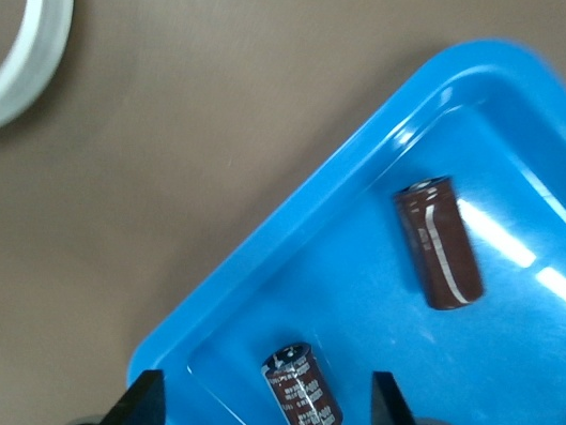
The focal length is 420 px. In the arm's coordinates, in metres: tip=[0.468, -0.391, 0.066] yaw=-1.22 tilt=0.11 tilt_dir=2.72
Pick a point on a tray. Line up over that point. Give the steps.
Tray: pixel (525, 334)
Spot straight below the gripper: (285, 329)
Offset right in the picture ≈ 0.133 m
Offset up in the picture ≈ -0.002 m
Picture right, in the arm's axes = (cos(yaw), sin(yaw)) = (cos(-1.22), sin(-1.22)) = (0.344, -0.939)
Picture up, in the arm's axes = (-sin(yaw), cos(yaw)) = (0.939, 0.344)
Move = offset right * picture right + offset up * picture up = 0.133 * (0.344, -0.939) + (-0.002) * (0.939, 0.344) = (0.044, -0.126) m
Target = tip + move = (0.468, -0.391) + (0.044, -0.126) = (0.512, -0.517) m
Distance to move = sqrt(0.044^2 + (-0.126)^2) = 0.133 m
Lined up to begin with (within 0.02 m)? 0.133 >= 0.02, so no
